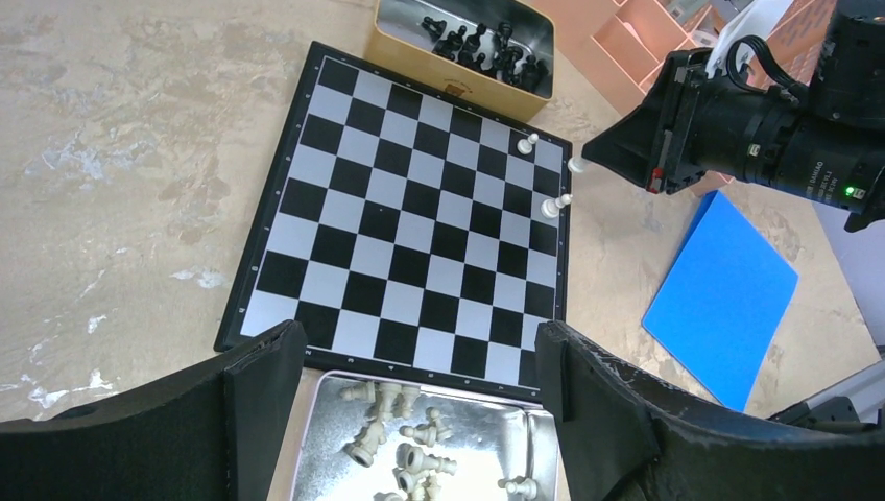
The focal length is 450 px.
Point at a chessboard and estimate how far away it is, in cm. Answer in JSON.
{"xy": [404, 255], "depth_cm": 37.5}
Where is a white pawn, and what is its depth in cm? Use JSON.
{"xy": [526, 143], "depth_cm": 45.6}
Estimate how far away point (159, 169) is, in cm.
33.6
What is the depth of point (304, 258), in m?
0.342
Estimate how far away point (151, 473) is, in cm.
7.0
